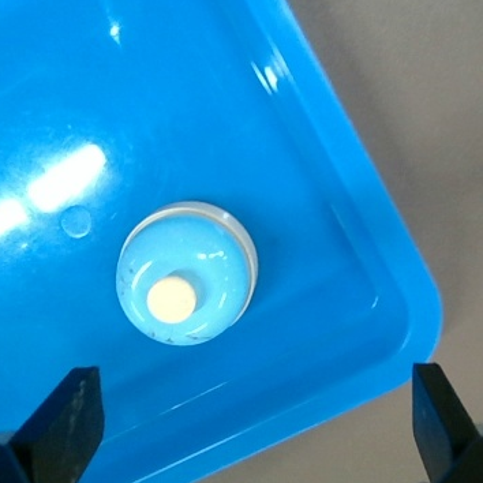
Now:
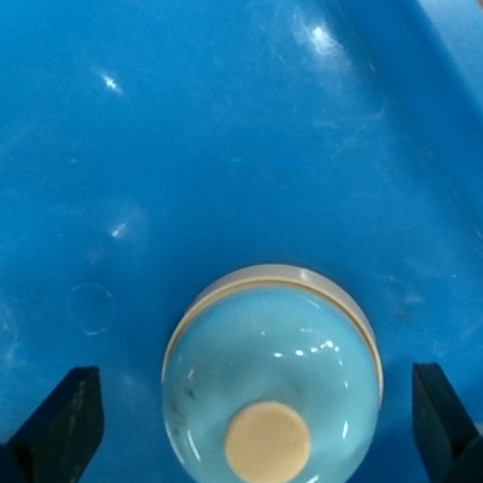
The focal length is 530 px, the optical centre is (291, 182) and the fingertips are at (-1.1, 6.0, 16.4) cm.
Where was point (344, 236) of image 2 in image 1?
[243, 187]
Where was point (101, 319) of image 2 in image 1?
[84, 228]
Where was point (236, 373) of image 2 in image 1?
[158, 262]
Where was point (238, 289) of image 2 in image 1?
[168, 214]
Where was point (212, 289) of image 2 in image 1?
[156, 212]
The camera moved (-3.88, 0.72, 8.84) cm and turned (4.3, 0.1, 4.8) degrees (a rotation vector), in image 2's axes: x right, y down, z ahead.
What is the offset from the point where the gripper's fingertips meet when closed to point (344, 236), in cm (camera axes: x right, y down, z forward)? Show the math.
Match in image 1: (243, 187)
Lens distortion: small
Corrected for the turn = (243, 187) rotated by (-4.3, -0.1, -4.8) degrees = (244, 231)
Parallax in x = 244 - 344 = -100 px
Pixels from centre = 244 - 291 = -47 px
Depth = (focal length * move right - pixels from centre * move ahead) / parallax = (530 * (-3.88) - (-47) * 8.84) / (-100) = (-2056.4 - (-415.48)) / (-100) = -1640.92 / (-100) = 16.4 cm
Right of the camera = (x - centre x) * depth / focal length = (344 - 291) * 16.4 / 530 = 1.6 cm
Down from the camera = (y - centre y) * depth / focal length = (236 - 182) * 16.4 / 530 = 1.7 cm
From the fingertips = (right, down, depth) - fingertips = (1.6, 1.7, 16.4) - (-1.1, 6.0, 16.4) = (2.7, -4.3, 0.0) cm
Is that point where the fingertips would close? no
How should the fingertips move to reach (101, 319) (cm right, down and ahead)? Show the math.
Match in image 1: (84, 228)
Lens distortion: small
Corrected for the turn = (84, 228) rotated by (-4.3, -0.1, -4.8) degrees = (87, 286)
Parallax in y = 286 - 319 = -33 px
Pixels from centre = 286 - 182 = 104 px
Depth = (focal length * move down - pixels from centre * move ahead) / parallax = (530 * 0.72 - 104 * 8.84) / (-33) = (381.6 - 919.36) / (-33) = -537.76 / (-33) = 16.3 cm
Right of the camera = (x - centre x) * depth / focal length = (101 - 291) * 16.3 / 530 = -5.8 cm
Down from the camera = (y - centre y) * depth / focal length = (319 - 182) * 16.3 / 530 = 4.2 cm
From the fingertips = (right, down, depth) - fingertips = (-5.8, 4.2, 16.3) - (-1.1, 6.0, 16.4) = (-4.7, -1.8, -0.1) cm
Is that point where the fingertips would close? maybe
